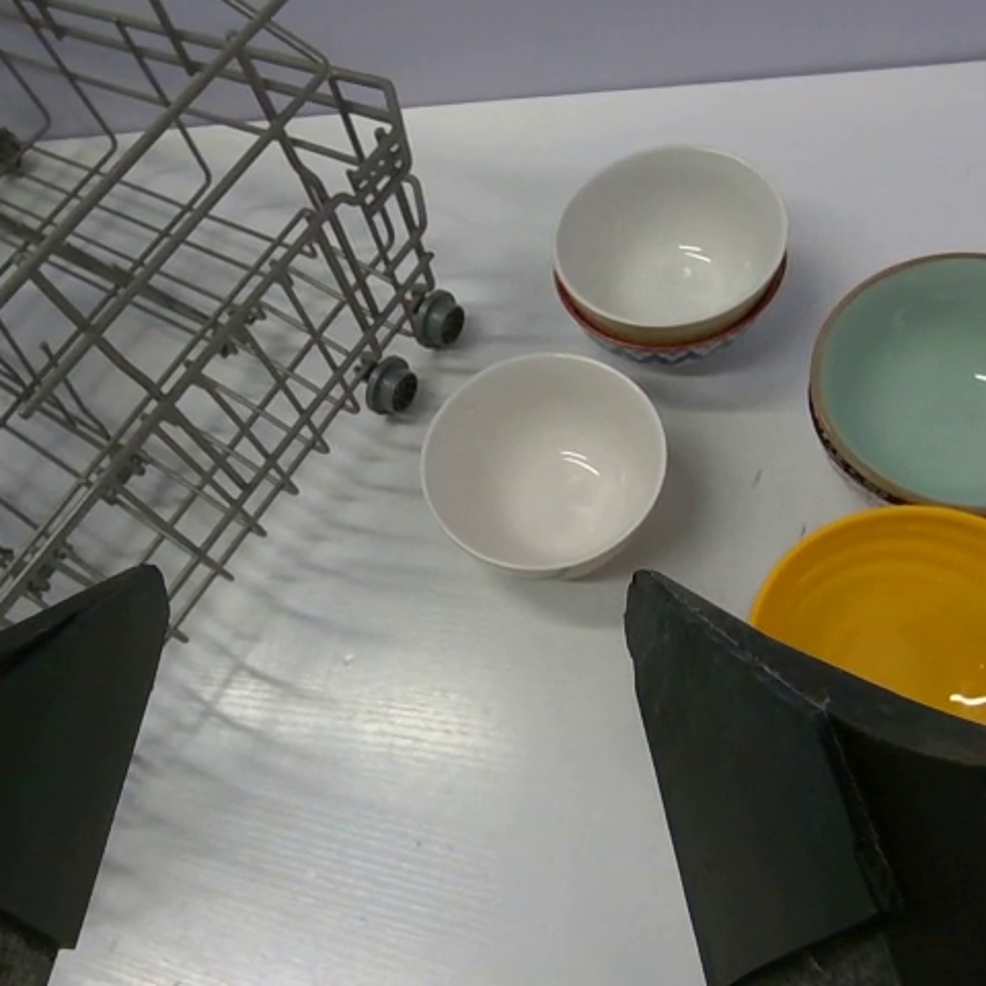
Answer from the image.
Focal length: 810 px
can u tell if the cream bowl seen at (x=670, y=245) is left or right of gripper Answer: Pretty sure it's right.
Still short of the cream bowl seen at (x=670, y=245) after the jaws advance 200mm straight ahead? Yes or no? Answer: Yes
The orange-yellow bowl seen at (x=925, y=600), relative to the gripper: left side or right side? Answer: My answer: right.
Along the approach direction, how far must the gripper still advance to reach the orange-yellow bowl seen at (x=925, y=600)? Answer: The orange-yellow bowl seen at (x=925, y=600) is 3.6in ahead.
